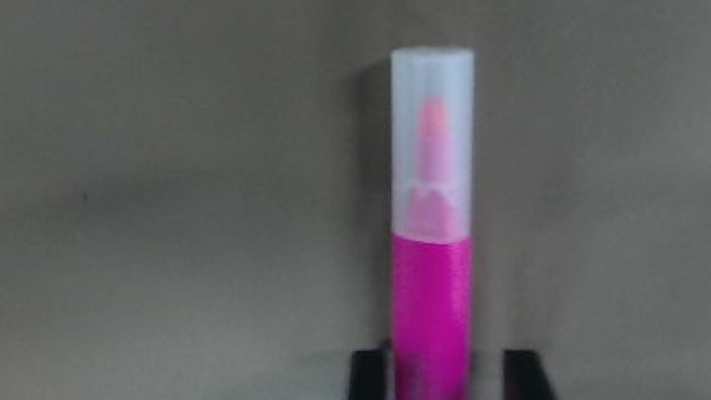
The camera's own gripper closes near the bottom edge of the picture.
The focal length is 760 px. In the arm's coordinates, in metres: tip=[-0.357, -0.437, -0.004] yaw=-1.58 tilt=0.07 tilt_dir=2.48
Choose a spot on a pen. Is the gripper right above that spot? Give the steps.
Pen: pixel (433, 79)
Spot straight below the gripper: (443, 396)
Gap right in the image ~ -0.002 m
Gap up in the image ~ 0.069 m
Image right, in the arm's axes = (cos(yaw), sin(yaw)) = (cos(-1.58), sin(-1.58)) = (-0.009, -1.000)
Image up, in the arm's axes = (-sin(yaw), cos(yaw)) = (1.000, -0.009)
Move = gap right * image right + gap up * image up = -0.002 * (-0.009, -1.000) + 0.069 * (1.000, -0.009) = (0.069, 0.001) m
Target = tip + move = (-0.357, -0.437) + (0.069, 0.001) = (-0.288, -0.436) m
Length of the move = sqrt(0.069**2 + 0.001**2) = 0.069 m
Lined up (within 0.02 m)? 0.069 >= 0.02, so no
